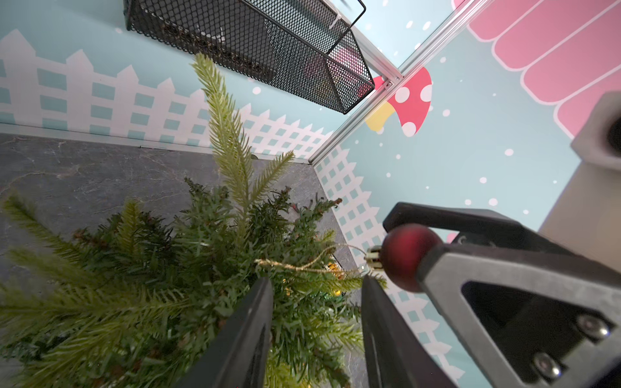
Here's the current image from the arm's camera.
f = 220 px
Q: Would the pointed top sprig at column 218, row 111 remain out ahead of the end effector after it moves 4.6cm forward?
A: Yep.
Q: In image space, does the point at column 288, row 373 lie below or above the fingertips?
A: Below.
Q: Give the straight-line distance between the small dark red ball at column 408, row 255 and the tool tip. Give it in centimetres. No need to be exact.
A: 5
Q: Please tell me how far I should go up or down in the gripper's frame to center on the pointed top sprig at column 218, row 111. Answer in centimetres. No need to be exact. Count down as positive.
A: -6
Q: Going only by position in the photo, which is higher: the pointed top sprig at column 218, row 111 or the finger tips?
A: The pointed top sprig at column 218, row 111.
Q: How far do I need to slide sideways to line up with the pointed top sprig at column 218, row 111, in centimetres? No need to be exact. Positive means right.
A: -7
